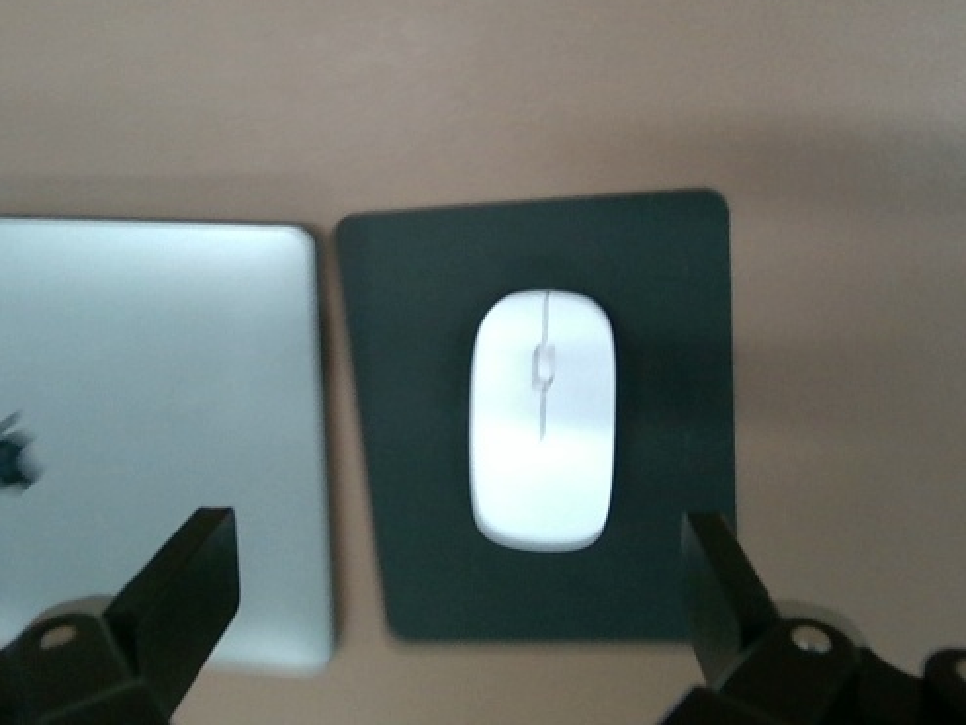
Does the end effector need a leftward or rightward shift to align with the mouse at column 540, row 417? right
Would a 200 mm advance of the TCP along its approach vector fall short of the laptop at column 92, row 413? Yes or no? no
In the approach direction, what's the distance between the fingertips and the mouse at column 540, row 417 (mm)? A rough figure will do. Number only. 147
